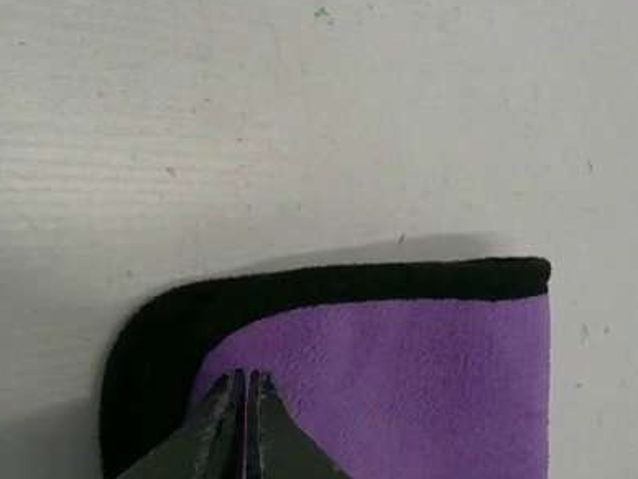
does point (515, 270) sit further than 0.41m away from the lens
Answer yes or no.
No

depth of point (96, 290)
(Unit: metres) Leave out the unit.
0.148

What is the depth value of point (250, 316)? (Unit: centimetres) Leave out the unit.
16.5

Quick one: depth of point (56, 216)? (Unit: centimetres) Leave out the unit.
14.3

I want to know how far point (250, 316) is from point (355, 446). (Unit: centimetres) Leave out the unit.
5.1

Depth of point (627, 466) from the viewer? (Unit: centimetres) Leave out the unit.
27.2

